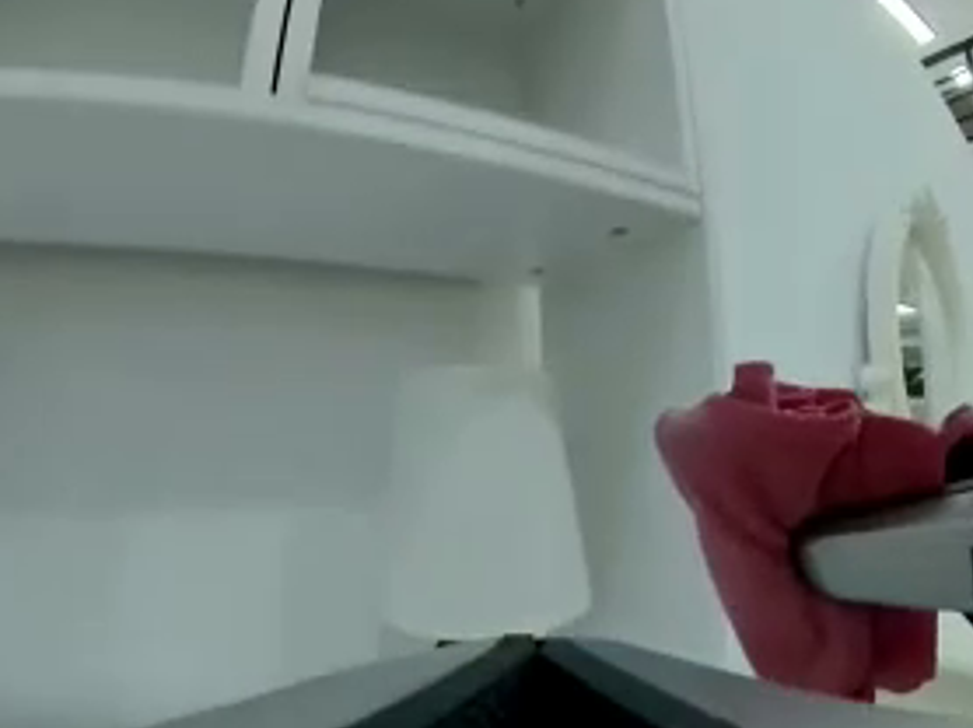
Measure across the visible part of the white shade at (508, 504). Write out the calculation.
Real span ≈ 12.3 cm
Edges: (390, 504), (575, 504)
Span in pixels = 575 - 390 = 185 px
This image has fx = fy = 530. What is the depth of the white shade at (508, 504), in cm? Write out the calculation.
Distance from the camera = focal length * real span / span in pixels = 530 * 12.3 / 185 = 35.2 cm
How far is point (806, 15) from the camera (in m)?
0.935
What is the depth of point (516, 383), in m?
0.343
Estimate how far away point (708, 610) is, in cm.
35.3
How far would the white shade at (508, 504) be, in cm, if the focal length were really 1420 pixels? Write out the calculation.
Distance from the camera = focal length * real span / span in pixels = 1420 * 12.3 / 185 = 94.4 cm
